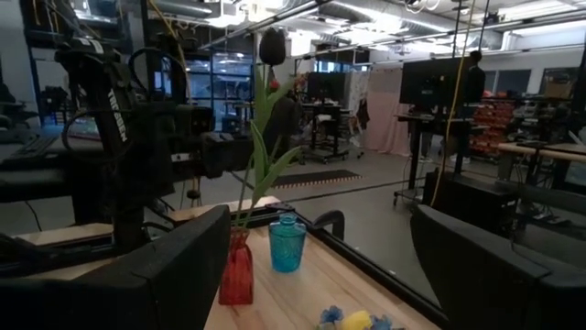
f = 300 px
Once the picture is rotated 180 degrees, which would have the larger top-origin y pixel value, the red vase seen at [236, 283] or the blue vase seen at [287, 230]? -> the blue vase
With y measured upward from the image's bottom edge, which of the red vase seen at [236, 283] or the blue vase seen at [287, 230] comes first when sorting by y ascending? -> the red vase
